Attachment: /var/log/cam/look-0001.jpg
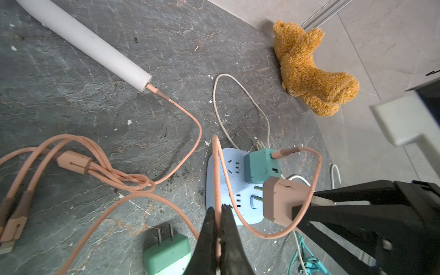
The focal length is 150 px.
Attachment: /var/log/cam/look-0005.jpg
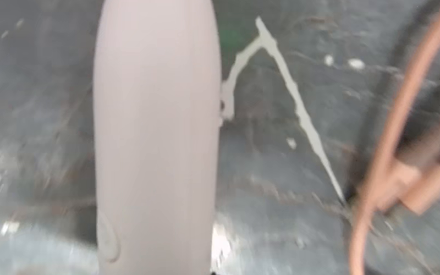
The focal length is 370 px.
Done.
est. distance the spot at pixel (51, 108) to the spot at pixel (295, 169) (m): 0.069
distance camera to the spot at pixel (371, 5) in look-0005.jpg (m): 0.098
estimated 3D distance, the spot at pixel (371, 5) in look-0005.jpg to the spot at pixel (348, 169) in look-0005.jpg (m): 0.042
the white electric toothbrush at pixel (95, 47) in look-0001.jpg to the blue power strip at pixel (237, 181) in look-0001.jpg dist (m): 0.230
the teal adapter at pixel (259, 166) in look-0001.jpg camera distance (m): 0.209
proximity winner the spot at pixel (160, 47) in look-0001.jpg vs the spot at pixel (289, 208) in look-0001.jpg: spot at pixel (289, 208) in look-0001.jpg
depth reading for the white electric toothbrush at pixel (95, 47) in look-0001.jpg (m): 0.171
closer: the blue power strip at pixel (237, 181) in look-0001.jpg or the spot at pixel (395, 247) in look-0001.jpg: spot at pixel (395, 247) in look-0001.jpg
